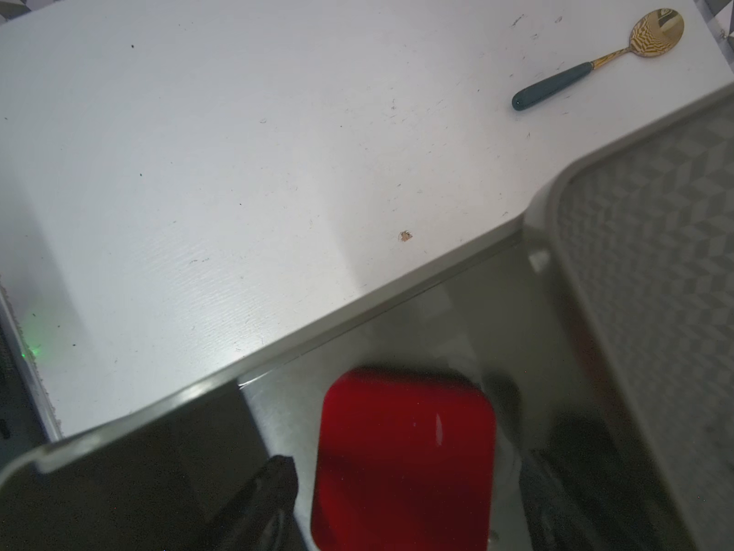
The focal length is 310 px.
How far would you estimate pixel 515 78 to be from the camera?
301 mm

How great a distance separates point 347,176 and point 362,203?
0.028 m

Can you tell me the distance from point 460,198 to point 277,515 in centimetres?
26.7

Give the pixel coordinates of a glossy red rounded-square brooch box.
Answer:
(401, 458)

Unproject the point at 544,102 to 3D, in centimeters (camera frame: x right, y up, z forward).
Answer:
(17.6, 15.8, 29.7)

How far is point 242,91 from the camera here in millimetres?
309

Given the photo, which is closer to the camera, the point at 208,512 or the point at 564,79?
the point at 208,512

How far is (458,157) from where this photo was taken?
29.3 centimetres

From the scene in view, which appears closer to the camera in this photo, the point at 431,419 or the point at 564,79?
the point at 431,419

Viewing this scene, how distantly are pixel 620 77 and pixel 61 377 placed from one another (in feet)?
1.903

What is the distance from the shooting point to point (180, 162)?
0.301 m

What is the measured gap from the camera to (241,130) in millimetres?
304

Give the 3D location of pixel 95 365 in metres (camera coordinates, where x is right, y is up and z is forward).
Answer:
(-0.233, -0.073, 0.280)

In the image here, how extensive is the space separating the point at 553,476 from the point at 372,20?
0.371 metres

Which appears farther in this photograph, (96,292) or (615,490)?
(96,292)

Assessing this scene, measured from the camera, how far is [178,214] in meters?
0.295

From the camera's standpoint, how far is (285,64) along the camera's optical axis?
31.0 cm

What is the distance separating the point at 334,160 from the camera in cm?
29.7
